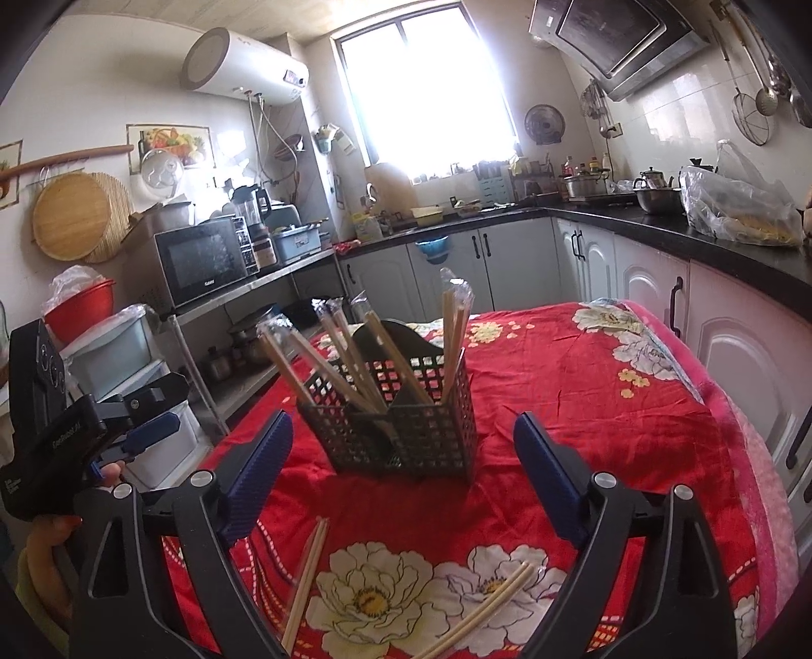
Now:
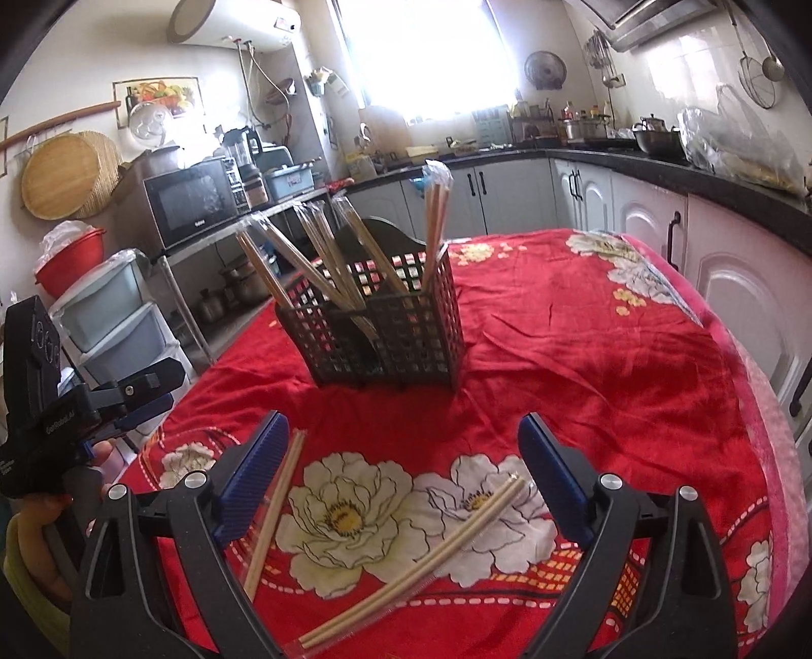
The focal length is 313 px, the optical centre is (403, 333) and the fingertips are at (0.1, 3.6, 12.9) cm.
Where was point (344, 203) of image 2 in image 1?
[364, 304]
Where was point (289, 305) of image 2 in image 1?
[310, 402]
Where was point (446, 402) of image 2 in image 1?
[461, 494]
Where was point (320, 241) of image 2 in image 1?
[339, 338]
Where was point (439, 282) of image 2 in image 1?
[457, 392]
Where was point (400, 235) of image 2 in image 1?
[418, 339]
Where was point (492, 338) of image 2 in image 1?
[504, 431]
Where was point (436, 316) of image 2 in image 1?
[455, 423]
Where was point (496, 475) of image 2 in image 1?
[508, 562]
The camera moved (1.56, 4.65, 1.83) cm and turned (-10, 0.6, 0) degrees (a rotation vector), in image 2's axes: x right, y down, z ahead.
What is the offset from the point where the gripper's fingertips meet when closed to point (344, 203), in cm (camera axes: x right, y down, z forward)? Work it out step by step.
In image 1: (364, 304)
Lens distortion: too large to triangulate
Depth ≈ 29.4 cm
Right of the camera ≈ -6.0 cm
Down from the camera ≈ -13.2 cm
Offset = (right, down, depth) − fingertips = (-6.0, -13.2, 29.4) − (0.1, 3.6, 12.9) = (-6.1, -16.8, 16.5) cm
If I closed now, would that point be between the fingertips? no
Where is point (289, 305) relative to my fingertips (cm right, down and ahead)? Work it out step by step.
In image 1: (310, 402)
Lens distortion: too large to triangulate
Depth ≈ 31.1 cm
Right of the camera ≈ -11.9 cm
Down from the camera ≈ -2.9 cm
Offset = (right, down, depth) − fingertips = (-11.9, -2.9, 31.1) − (0.1, 3.6, 12.9) = (-12.0, -6.5, 18.2) cm
If I closed now, would that point be between the fingertips? no
